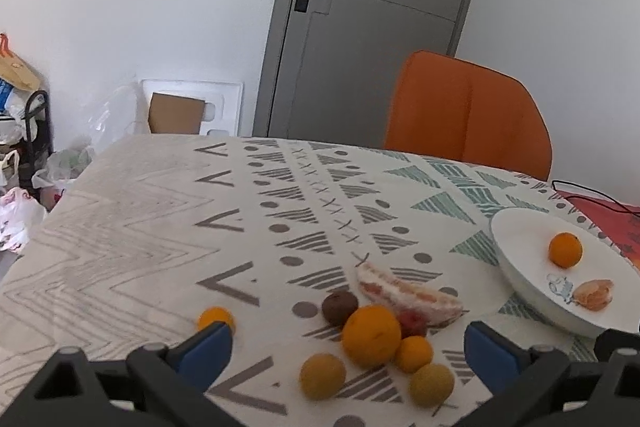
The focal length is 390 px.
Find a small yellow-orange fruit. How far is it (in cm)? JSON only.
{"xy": [413, 353], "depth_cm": 23.1}
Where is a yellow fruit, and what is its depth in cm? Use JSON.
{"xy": [323, 372], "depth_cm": 20.4}
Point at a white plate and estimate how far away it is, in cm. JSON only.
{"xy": [521, 232], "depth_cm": 40.4}
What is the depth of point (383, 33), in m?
1.595
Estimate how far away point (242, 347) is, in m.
0.228
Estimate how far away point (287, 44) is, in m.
1.521
